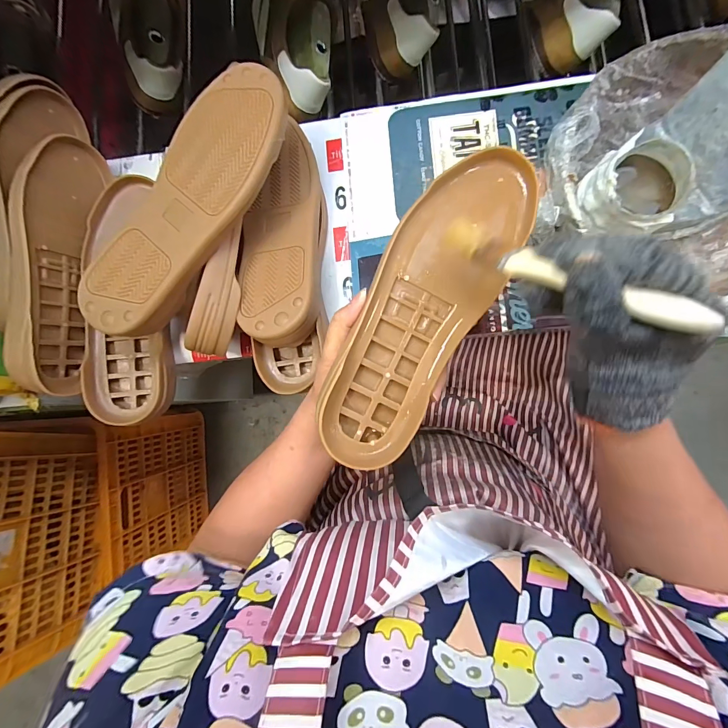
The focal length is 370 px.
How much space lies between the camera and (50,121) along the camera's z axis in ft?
1.337

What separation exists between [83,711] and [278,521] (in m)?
0.148

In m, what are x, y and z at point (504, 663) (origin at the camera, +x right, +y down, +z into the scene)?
(0.074, 0.155, 0.192)

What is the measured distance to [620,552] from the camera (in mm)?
280

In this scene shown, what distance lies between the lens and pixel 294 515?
327 mm

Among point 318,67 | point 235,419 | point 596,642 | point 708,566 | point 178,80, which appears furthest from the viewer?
point 235,419

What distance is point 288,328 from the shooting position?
33.1 centimetres

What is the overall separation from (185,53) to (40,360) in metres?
0.435

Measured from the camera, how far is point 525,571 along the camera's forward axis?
0.755ft

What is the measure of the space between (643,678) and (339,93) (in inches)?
33.32

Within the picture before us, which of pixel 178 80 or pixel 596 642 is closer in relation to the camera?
pixel 596 642

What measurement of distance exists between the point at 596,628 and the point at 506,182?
0.300 m

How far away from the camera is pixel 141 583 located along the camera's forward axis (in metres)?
0.267

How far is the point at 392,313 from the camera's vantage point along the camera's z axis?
0.280 meters

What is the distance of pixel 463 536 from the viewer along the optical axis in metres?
0.243

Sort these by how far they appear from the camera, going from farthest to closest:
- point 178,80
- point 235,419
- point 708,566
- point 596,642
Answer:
1. point 235,419
2. point 178,80
3. point 708,566
4. point 596,642

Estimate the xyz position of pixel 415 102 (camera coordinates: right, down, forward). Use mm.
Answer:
(59, -293, 397)

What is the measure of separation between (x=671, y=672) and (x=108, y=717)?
10.33 inches

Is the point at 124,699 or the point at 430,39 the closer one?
the point at 124,699

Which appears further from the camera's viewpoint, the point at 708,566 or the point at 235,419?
the point at 235,419

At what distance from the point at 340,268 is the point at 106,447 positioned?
2.542 ft

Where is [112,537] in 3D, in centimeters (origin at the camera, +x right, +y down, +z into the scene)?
(-55.8, 38.5, 85.5)

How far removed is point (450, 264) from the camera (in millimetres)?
283
